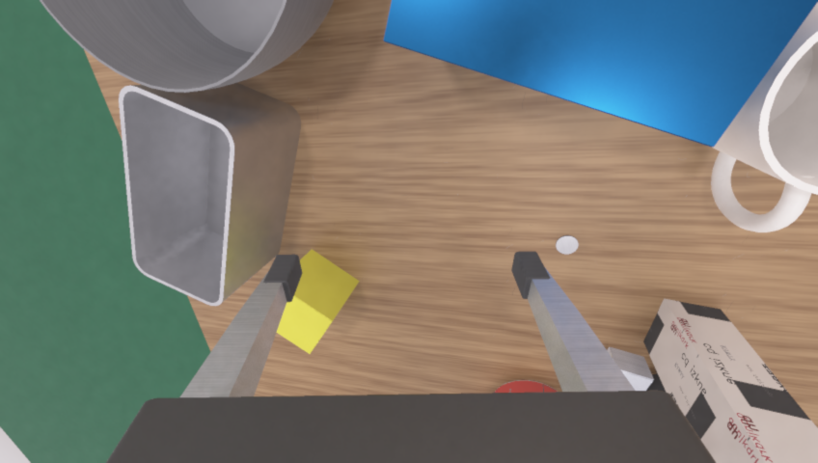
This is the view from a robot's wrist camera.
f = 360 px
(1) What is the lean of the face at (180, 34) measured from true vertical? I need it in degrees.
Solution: 18 deg.
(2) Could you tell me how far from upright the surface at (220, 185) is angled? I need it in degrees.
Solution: 90 deg.
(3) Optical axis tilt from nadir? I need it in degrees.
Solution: 30 deg.
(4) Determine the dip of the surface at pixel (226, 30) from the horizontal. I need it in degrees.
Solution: 0 deg.
